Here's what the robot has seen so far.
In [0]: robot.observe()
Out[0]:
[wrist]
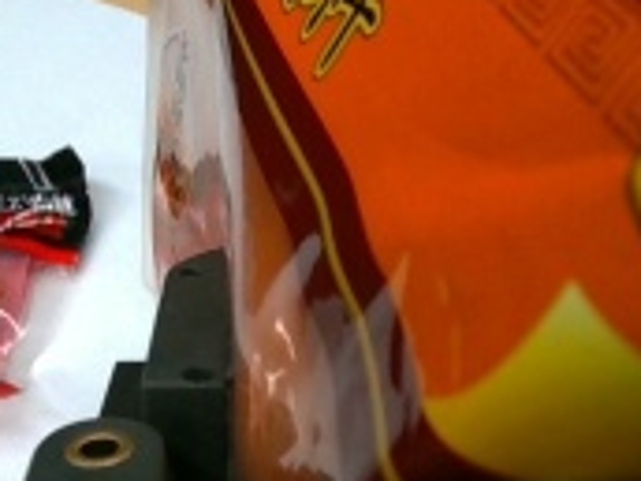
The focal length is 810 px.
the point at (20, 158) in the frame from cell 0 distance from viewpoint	0.392 m
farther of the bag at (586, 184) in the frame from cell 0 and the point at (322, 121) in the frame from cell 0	the point at (322, 121) in the frame from cell 0
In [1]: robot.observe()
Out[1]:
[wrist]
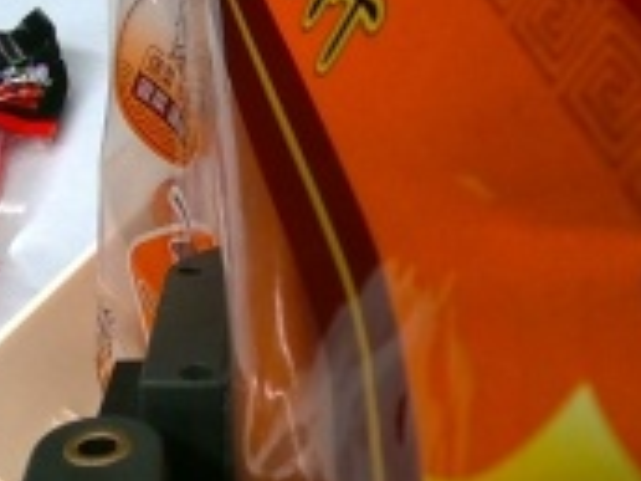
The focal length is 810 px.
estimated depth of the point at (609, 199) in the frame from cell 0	0.041 m
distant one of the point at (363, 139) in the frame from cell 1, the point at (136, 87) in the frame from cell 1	the point at (136, 87) in the frame from cell 1
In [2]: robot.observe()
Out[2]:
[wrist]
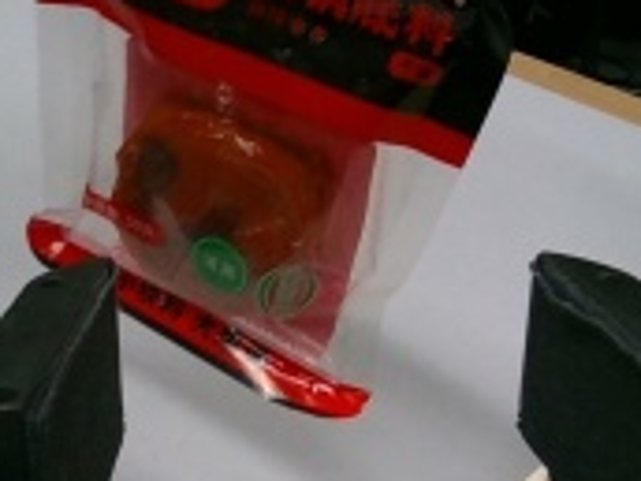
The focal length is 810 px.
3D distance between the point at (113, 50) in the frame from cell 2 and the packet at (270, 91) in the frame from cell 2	0.043 m
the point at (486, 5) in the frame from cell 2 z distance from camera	0.157 m
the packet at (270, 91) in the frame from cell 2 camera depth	0.178 m
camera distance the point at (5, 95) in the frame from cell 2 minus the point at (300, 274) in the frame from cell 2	0.287 m
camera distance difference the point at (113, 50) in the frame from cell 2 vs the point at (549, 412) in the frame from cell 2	0.096 m
